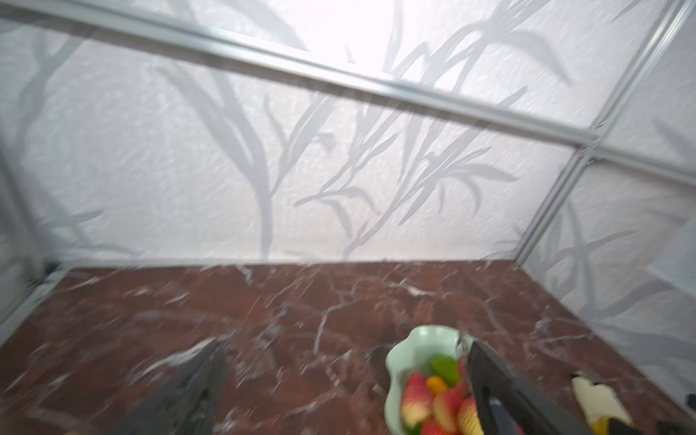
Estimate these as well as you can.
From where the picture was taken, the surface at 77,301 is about 39.4 centimetres away.
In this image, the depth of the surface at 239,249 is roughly 56.1 centimetres.
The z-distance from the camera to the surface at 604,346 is 56.4 centimetres.
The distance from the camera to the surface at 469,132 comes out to 57.3 centimetres.
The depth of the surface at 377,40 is 42.8 centimetres.
